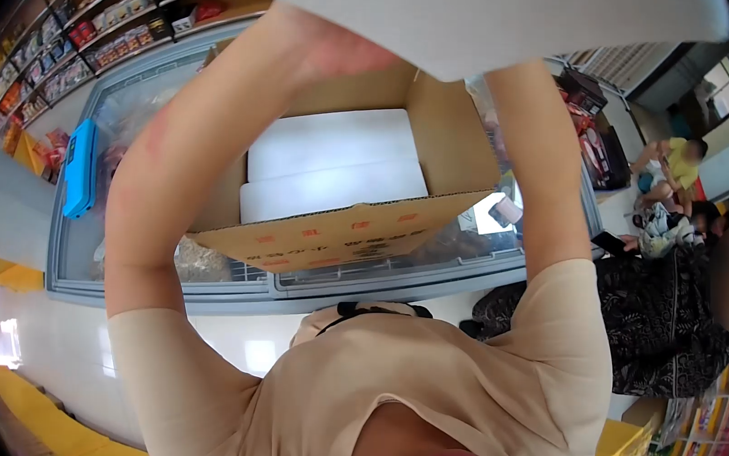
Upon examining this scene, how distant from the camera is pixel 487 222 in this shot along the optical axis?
767 millimetres

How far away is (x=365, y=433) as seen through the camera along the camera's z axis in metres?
0.175

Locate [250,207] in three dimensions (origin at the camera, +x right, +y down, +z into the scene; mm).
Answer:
(-170, -30, 395)

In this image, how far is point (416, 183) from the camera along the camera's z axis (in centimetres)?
43.1

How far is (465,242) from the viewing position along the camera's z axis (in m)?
0.781

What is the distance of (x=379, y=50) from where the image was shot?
410 millimetres

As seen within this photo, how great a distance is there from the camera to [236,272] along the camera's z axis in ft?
2.603

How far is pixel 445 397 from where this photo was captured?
0.622 feet

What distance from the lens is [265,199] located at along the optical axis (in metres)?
0.401

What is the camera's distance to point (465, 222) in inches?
30.56

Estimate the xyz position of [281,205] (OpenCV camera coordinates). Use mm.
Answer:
(-121, -32, 397)
